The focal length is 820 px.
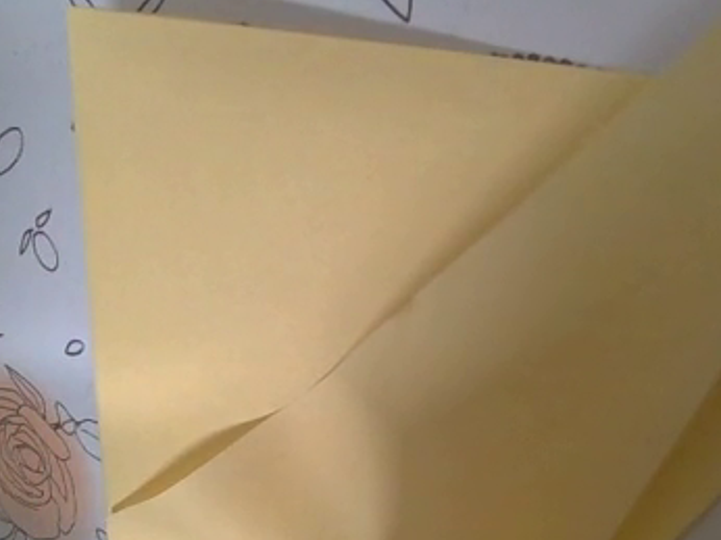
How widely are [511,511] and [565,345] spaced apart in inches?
0.72

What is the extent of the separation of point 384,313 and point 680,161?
0.031 m

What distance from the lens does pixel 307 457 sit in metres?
0.088

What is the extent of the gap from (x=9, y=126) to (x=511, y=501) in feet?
0.262

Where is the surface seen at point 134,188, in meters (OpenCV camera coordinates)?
(-0.026, -0.009, 0.094)

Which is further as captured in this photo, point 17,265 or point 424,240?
point 17,265

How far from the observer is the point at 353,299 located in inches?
3.21

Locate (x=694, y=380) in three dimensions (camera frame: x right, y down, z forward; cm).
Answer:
(2.7, 0.9, 6.5)

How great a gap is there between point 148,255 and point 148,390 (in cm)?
1.8

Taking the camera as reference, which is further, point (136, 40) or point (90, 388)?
point (90, 388)

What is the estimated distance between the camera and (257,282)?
0.287 ft

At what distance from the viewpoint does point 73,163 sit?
103 millimetres

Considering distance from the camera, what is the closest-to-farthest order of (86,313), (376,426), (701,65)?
(701,65) → (376,426) → (86,313)

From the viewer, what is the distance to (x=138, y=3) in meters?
0.092

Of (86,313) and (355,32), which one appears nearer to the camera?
(355,32)

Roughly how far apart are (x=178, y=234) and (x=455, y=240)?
34 millimetres

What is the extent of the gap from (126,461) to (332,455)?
3.5 centimetres

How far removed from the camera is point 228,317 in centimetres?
9.1

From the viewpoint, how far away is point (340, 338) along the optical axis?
8.3 centimetres

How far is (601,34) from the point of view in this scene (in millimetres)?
66

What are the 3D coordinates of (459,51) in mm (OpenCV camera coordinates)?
(9, -19, 72)

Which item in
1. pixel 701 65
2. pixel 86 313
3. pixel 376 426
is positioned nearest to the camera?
pixel 701 65

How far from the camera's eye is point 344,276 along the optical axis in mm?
81
